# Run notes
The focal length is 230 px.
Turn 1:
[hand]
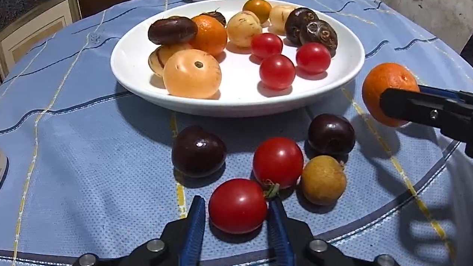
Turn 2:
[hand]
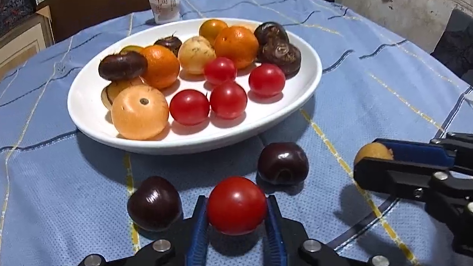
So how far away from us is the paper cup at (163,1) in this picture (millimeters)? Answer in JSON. {"value_mm": 366}
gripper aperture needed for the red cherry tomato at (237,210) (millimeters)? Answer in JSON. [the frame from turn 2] {"value_mm": 29}
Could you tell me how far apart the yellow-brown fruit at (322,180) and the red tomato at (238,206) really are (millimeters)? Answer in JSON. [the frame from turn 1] {"value_mm": 48}
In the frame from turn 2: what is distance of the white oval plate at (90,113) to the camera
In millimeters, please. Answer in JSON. {"value_mm": 175}
